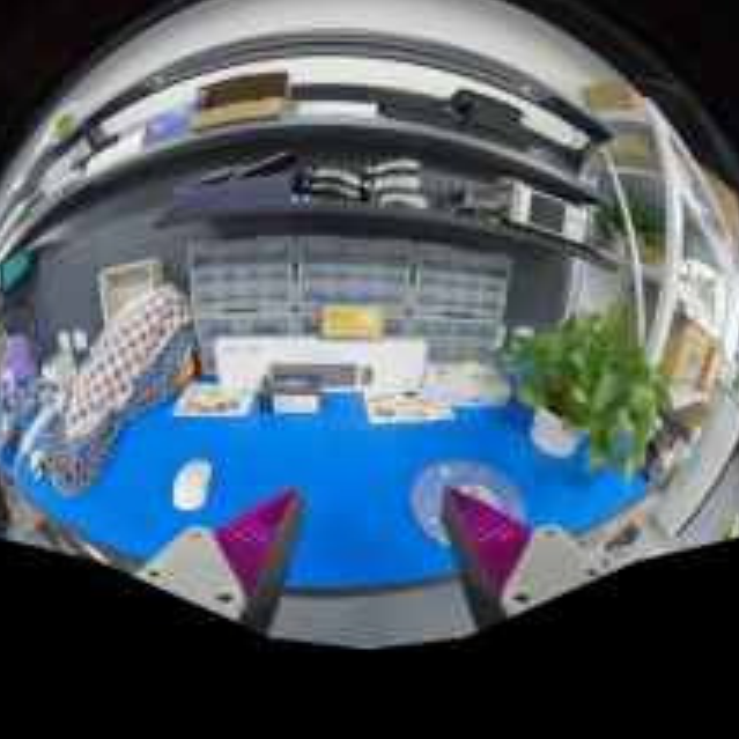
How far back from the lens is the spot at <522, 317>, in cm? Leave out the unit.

98.2

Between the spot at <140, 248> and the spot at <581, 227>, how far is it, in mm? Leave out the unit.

1274

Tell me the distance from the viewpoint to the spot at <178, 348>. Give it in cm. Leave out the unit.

68.3

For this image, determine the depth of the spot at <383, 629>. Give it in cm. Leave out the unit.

82.4

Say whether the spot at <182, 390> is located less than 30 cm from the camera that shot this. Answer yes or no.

no

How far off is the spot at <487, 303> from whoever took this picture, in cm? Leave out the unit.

78.4

